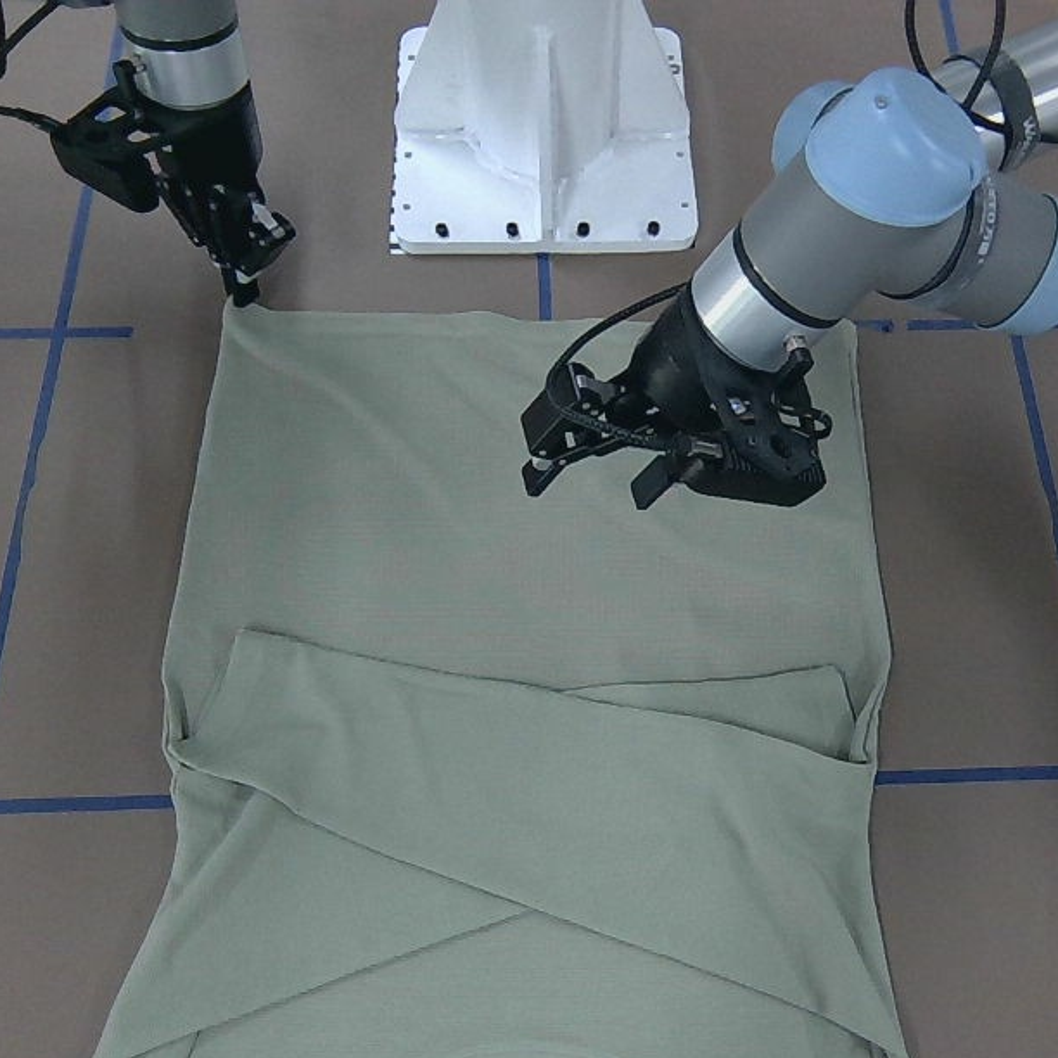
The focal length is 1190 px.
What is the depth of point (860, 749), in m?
0.840
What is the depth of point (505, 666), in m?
0.870
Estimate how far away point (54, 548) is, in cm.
89.1
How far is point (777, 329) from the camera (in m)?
0.624
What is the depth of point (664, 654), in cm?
87.7
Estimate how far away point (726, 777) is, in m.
0.822
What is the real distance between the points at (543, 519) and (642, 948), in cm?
33.2
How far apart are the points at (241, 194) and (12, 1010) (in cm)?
57.5
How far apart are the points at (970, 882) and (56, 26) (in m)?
1.115
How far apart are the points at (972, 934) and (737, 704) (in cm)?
22.3
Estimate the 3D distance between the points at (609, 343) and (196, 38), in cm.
36.9
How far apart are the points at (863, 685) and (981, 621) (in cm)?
11.4
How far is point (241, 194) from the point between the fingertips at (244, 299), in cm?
12.4
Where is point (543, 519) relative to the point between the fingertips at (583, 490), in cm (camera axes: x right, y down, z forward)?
-3.6, 0.8, 12.7
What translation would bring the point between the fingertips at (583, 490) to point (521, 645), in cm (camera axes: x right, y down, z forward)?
-4.9, 10.4, 8.6
